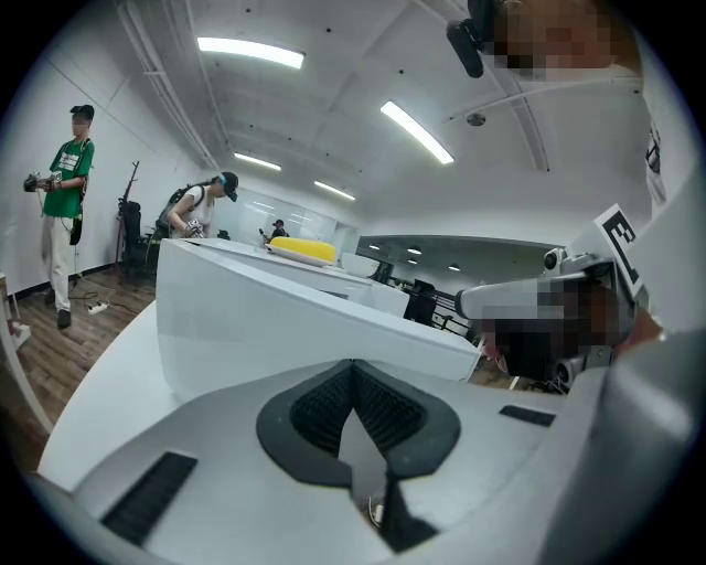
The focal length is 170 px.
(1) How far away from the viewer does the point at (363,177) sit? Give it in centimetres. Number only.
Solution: 462.2
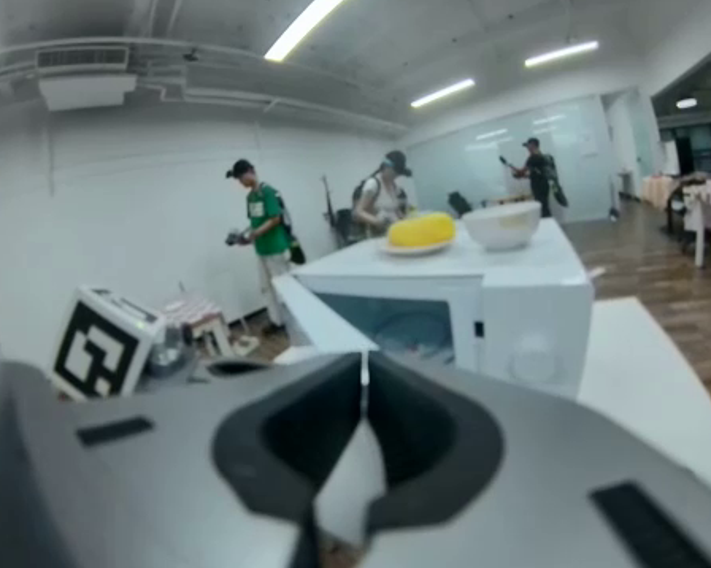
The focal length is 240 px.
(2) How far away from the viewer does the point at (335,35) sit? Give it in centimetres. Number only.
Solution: 233.1
